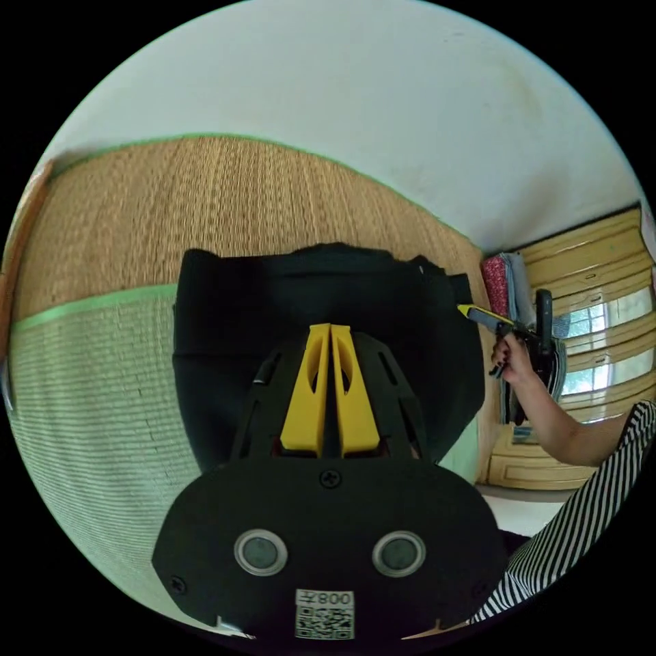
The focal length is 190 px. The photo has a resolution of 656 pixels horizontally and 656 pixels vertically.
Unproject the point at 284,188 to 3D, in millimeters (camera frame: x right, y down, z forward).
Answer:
(-80, -247, 264)

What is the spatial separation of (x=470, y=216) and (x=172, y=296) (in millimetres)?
1008

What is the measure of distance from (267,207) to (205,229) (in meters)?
0.101

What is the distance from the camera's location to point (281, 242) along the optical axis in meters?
0.255

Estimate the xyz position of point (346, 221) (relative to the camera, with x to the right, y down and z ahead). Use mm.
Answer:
(27, -218, 330)

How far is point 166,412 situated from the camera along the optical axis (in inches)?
5.85

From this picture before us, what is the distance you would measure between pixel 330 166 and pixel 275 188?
0.592 feet

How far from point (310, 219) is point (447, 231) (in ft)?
2.253

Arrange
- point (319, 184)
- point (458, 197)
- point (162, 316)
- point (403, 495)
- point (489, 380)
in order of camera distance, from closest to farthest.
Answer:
1. point (403, 495)
2. point (162, 316)
3. point (319, 184)
4. point (458, 197)
5. point (489, 380)

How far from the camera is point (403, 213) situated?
0.465 m

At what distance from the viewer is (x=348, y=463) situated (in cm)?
5.1

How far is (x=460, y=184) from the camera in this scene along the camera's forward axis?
1.399 feet

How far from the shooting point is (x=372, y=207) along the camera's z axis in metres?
0.383

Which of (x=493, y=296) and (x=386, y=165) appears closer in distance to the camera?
(x=386, y=165)

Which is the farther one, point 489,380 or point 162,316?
point 489,380

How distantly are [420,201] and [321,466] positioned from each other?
2.474 ft

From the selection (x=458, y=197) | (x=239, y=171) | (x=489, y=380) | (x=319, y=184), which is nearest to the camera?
(x=239, y=171)

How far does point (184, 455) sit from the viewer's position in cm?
14.9

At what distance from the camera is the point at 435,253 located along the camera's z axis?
1.753ft

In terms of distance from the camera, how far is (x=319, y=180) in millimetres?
309

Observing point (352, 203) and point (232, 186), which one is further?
point (352, 203)

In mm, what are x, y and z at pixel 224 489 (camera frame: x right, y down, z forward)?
(-33, 47, 41)

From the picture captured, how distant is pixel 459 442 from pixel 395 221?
0.683 m
